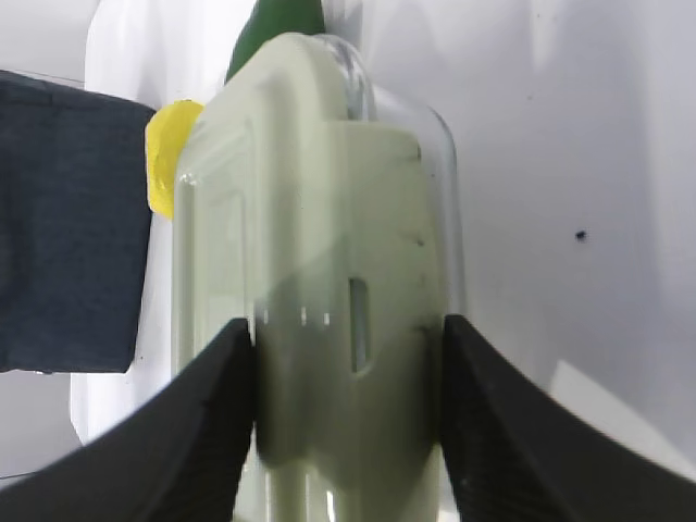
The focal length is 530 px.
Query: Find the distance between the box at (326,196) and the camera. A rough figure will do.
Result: roughly 10 cm
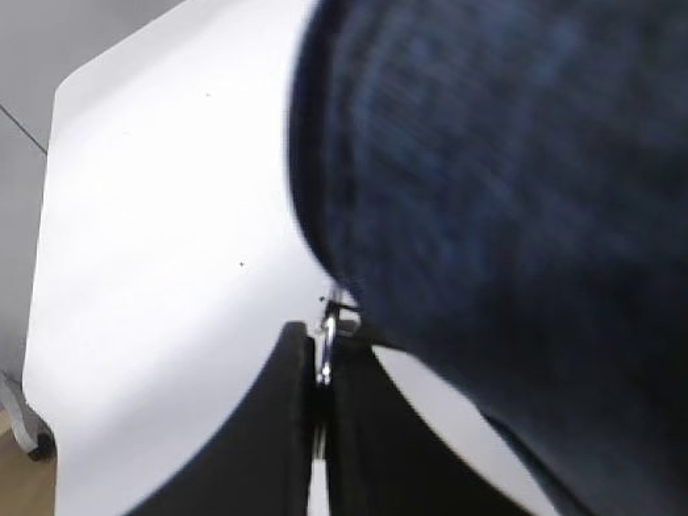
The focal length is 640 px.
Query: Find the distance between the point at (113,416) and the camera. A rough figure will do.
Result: roughly 29 cm
